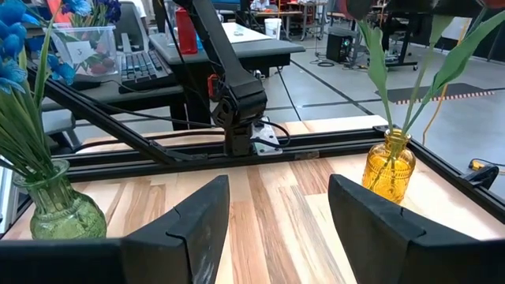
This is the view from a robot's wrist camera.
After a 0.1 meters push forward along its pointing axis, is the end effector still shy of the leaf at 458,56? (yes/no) yes
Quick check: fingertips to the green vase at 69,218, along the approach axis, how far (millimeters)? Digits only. 148
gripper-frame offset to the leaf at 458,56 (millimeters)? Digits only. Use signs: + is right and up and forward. (227, 48, 217)
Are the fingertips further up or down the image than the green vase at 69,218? up
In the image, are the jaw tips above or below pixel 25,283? above
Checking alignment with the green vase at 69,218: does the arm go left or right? left
